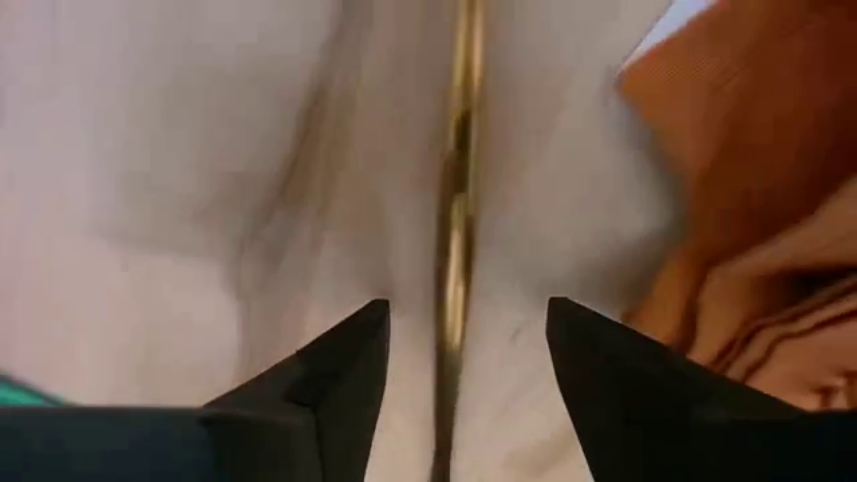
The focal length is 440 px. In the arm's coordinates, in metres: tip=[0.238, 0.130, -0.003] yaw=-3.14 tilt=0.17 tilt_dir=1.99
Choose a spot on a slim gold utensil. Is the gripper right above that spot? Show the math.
Slim gold utensil: pixel (457, 255)
Where the gripper would land: (471, 317)
Error right in the picture ≈ -0.004 m
Error up in the picture ≈ 0.020 m
Picture right, in the arm's axes = (cos(yaw), sin(yaw)) = (cos(-3.14), sin(-3.14)) = (-1.000, -0.002)
Picture up, in the arm's axes = (-sin(yaw), cos(yaw)) = (0.002, -1.000)
Move = error right · picture right + error up · picture up = -0.004 · (-1.000, -0.002) + 0.020 · (0.002, -1.000) = (0.004, -0.020) m
Goal = tip + move = (0.238, 0.130) + (0.004, -0.020) = (0.242, 0.110) m
Length of the move = √(0.004² + (-0.020)²) = 0.02040 m
Lined up (within 0.02 m)? 0.02040 ≥ 0.02, so no
